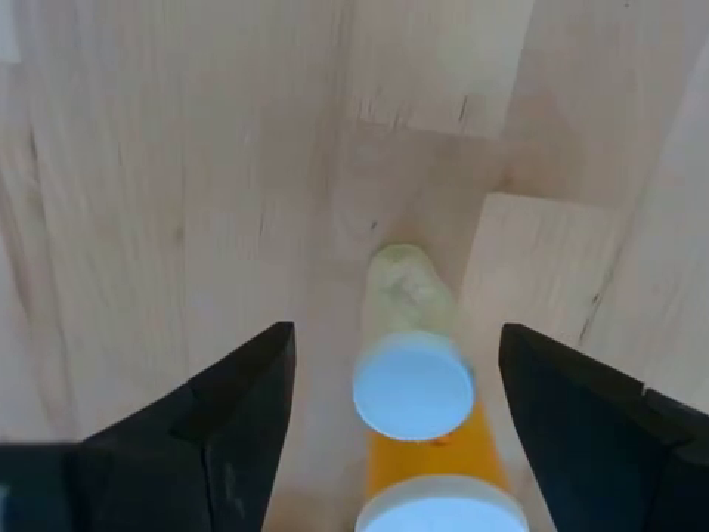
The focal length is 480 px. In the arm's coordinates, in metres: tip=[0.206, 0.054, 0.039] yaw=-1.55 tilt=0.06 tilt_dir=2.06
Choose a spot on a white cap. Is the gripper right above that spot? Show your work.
White cap: at (415, 386)
Spot straight below the gripper: (399, 340)
Offset right in the picture ~ 0.004 m
Offset up in the picture ~ -0.005 m
Picture right, in the arm's axes = (cos(yaw), sin(yaw)) = (cos(-1.55), sin(-1.55)) = (0.021, -1.000)
Picture up, in the arm's axes = (-sin(yaw), cos(yaw)) = (1.000, 0.021)
Move = offset right * picture right + offset up * picture up = 0.004 * (0.021, -1.000) + (-0.005) * (1.000, 0.021) = (-0.005, -0.004) m
Target = tip + move = (0.206, 0.054) + (-0.005, -0.004) = (0.201, 0.050) m
Length of the move = sqrt((-0.005)**2 + (-0.004)**2) = 0.006 m
Lined up (within 0.02 m)? 0.006 < 0.02, so yes
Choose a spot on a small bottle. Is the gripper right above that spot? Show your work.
Small bottle: at (437, 482)
Spot straight below the gripper: (399, 340)
Offset right in the picture ~ 0.010 m
Offset up in the picture ~ -0.034 m
Picture right, in the arm's axes = (cos(yaw), sin(yaw)) = (cos(-1.55), sin(-1.55)) = (0.021, -1.000)
Picture up, in the arm's axes = (-sin(yaw), cos(yaw)) = (1.000, 0.021)
Move = offset right * picture right + offset up * picture up = 0.010 * (0.021, -1.000) + (-0.034) * (1.000, 0.021) = (-0.034, -0.011) m
Target = tip + move = (0.206, 0.054) + (-0.034, -0.011) = (0.172, 0.043) m
Length of the move = sqrt((-0.034)**2 + (-0.011)**2) = 0.036 m
Lined up (within 0.02 m)? 0.036 >= 0.02, so no
